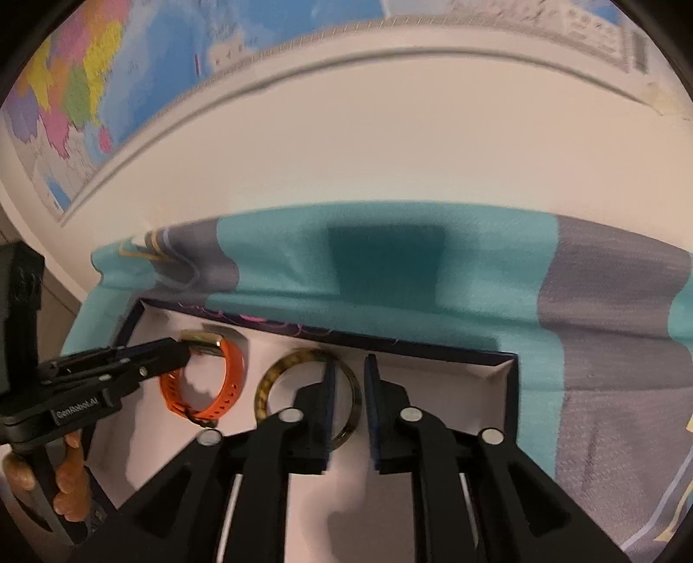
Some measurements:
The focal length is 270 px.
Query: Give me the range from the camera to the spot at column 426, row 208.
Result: Somewhere near 6 inches.
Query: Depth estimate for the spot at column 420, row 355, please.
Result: It's 5 inches away.
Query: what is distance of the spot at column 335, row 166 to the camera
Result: 6 inches.
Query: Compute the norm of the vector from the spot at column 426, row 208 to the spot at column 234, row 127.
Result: They're about 5 inches apart.
